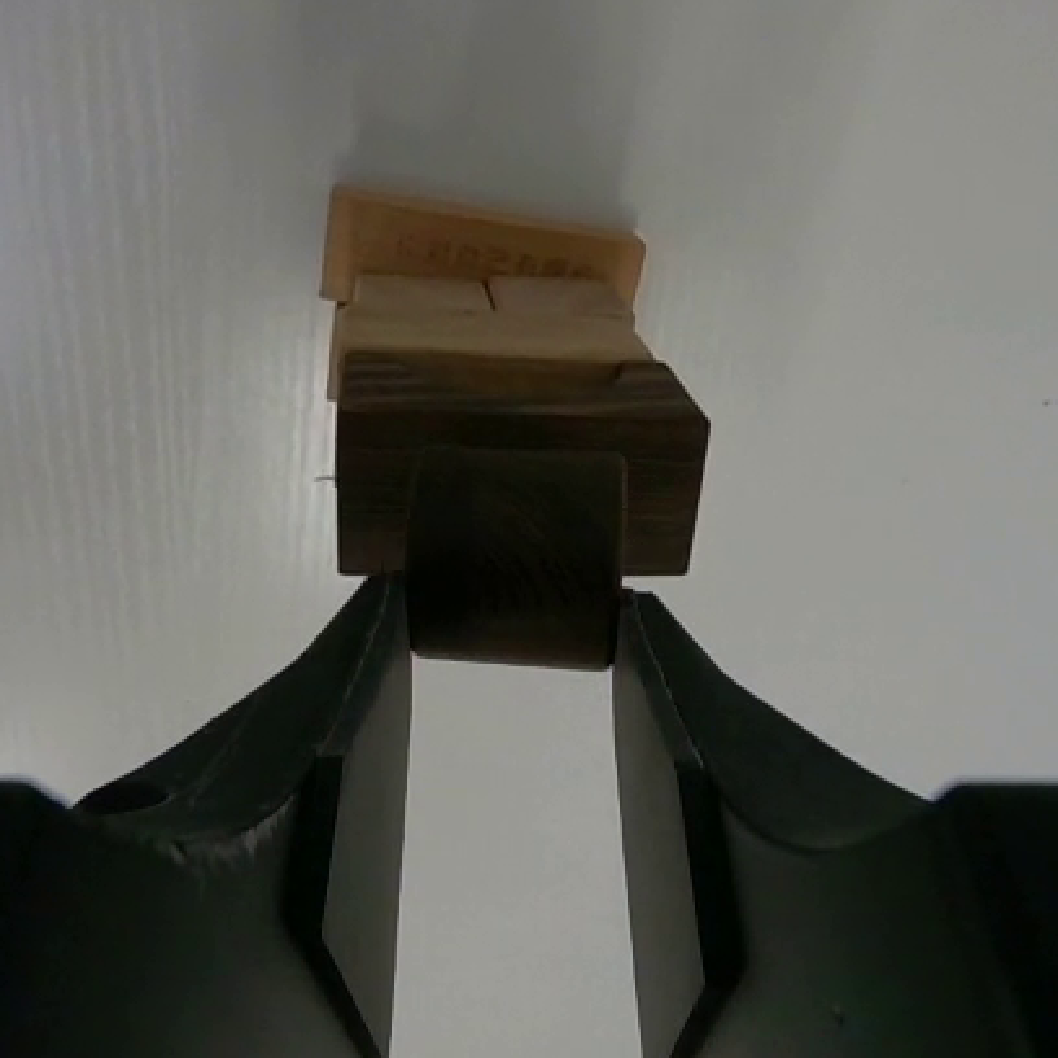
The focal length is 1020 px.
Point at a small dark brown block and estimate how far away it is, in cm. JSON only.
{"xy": [517, 532], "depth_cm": 14.7}
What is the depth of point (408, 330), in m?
0.20
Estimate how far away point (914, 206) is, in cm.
26.0
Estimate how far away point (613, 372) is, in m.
0.19
